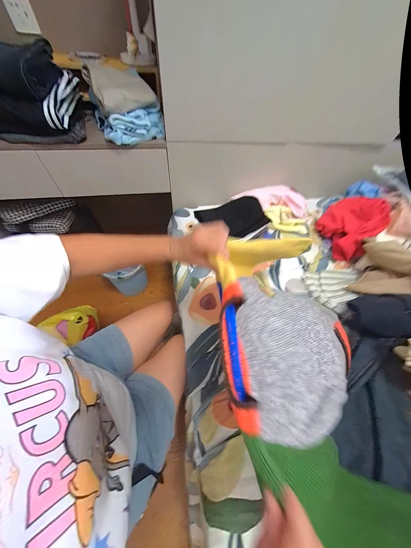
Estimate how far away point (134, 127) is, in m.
0.630
